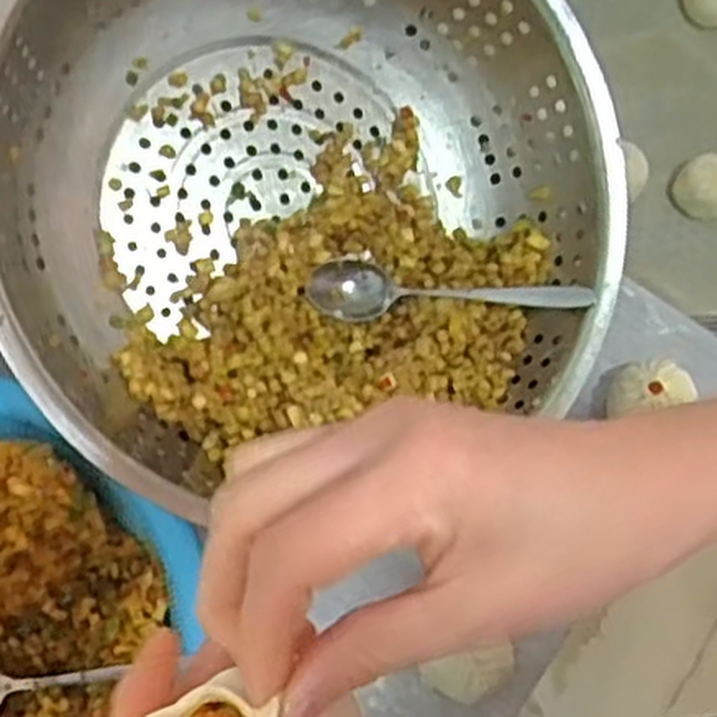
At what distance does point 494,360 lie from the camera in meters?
0.658

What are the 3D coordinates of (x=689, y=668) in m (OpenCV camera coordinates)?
(0.502, 0.469, 1.457)

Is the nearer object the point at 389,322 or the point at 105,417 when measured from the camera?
the point at 105,417

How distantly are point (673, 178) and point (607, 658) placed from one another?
755 millimetres

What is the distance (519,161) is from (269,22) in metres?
0.197

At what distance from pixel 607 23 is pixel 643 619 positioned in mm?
855

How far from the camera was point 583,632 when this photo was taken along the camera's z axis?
1466 mm

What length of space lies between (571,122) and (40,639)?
1.600 feet

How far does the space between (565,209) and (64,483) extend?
377 millimetres

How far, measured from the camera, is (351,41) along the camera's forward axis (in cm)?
68.9

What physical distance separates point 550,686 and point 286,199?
98.8cm

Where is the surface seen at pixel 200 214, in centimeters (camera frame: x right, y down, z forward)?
(-10.5, -9.6, 65.6)

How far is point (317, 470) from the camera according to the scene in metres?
0.265

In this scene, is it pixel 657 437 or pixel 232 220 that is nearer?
pixel 657 437

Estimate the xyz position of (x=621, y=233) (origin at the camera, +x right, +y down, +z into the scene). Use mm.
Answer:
(174, -82, 646)

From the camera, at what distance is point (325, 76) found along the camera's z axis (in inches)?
27.17

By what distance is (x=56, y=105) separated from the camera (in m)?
0.596

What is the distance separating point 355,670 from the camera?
0.847ft

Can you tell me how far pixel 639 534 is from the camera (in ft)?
0.866

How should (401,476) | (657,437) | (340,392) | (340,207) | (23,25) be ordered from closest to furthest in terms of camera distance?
(401,476) → (657,437) → (23,25) → (340,392) → (340,207)

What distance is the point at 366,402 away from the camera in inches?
24.10

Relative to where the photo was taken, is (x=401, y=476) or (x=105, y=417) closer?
(x=401, y=476)

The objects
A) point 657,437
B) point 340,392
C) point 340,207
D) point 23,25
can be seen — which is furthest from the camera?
point 340,207
